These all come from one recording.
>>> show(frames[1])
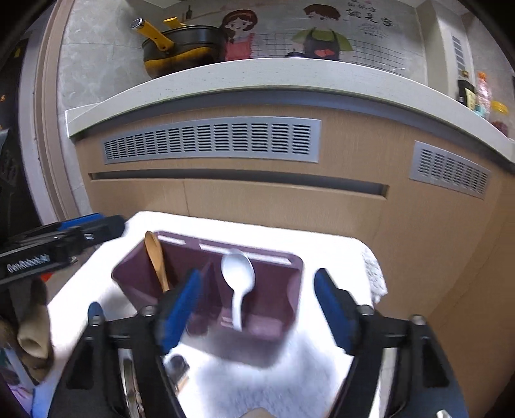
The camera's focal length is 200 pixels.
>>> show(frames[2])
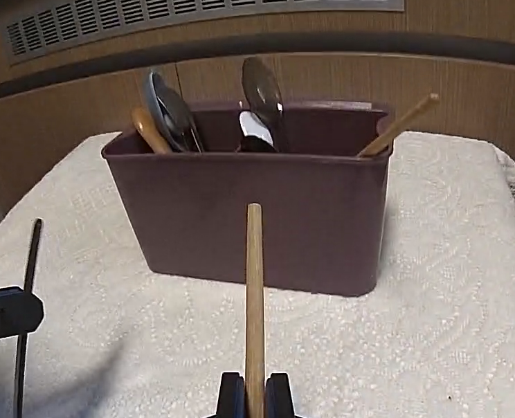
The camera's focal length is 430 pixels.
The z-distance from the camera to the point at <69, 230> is 0.40m.
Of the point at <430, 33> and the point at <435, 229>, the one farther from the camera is the point at <430, 33>.
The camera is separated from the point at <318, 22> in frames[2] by 0.46m.
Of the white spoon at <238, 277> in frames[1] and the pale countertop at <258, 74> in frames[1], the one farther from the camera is the pale countertop.
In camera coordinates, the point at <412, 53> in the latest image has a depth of 0.46m.
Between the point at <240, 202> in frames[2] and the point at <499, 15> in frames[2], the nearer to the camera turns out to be the point at <240, 202> in frames[2].
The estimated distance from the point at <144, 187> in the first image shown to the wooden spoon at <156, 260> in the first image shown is 0.35m.
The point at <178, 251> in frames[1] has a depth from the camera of 0.21m.
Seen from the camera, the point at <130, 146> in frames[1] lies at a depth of 0.41m.
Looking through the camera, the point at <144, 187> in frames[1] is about 0.47m away.
